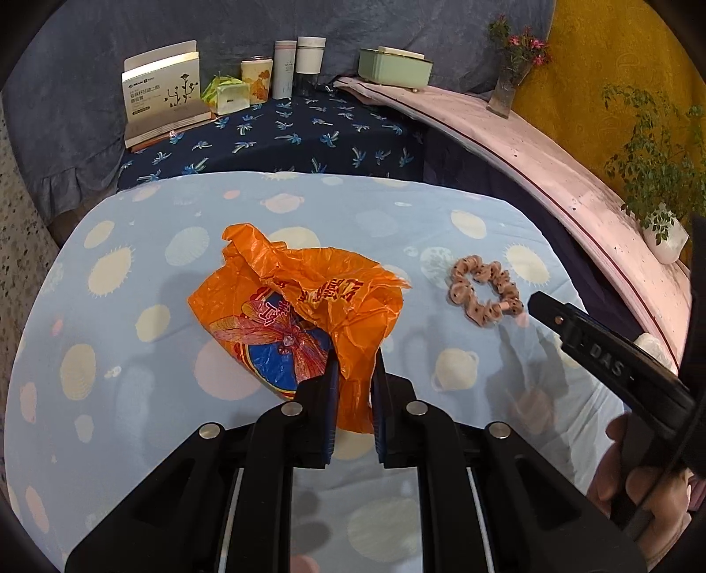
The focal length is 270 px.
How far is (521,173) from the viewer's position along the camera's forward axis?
1.252 ft

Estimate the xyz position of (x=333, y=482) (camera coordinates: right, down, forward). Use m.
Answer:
(-0.011, 0.110, 0.123)

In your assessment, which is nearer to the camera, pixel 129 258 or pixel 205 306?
pixel 205 306

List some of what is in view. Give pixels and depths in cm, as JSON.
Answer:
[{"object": "desk", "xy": [133, 362], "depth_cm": 14.2}, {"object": "orange plastic bag", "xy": [300, 304], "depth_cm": 12.0}]

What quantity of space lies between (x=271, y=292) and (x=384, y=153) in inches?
22.41

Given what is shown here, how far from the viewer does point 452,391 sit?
0.548 ft

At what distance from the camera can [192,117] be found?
0.42 metres

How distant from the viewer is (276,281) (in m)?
0.14

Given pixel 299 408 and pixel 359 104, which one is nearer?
pixel 299 408

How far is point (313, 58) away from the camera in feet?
1.87

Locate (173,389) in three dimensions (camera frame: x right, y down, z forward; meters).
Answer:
(-0.117, 0.067, 0.138)

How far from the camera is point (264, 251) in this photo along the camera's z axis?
0.480 feet

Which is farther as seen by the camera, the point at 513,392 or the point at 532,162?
the point at 532,162

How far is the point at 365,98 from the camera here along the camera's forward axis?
0.64 m

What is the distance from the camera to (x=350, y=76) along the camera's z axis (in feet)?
2.22

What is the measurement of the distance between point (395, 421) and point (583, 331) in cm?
10.7

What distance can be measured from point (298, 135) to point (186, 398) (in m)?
0.48

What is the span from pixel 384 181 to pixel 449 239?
0.11 metres
